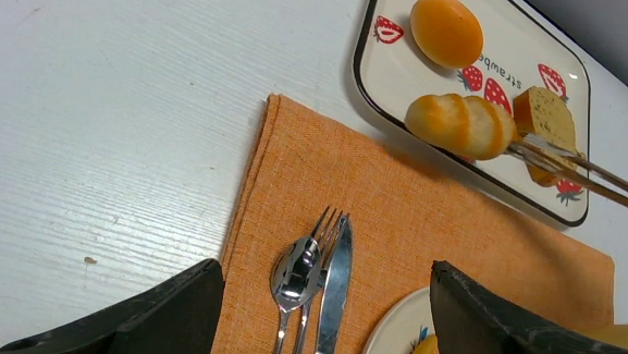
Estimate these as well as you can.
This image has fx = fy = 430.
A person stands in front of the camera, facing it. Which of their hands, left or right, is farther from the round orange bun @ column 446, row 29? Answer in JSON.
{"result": "right"}
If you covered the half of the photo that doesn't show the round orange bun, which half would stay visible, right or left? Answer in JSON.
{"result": "right"}
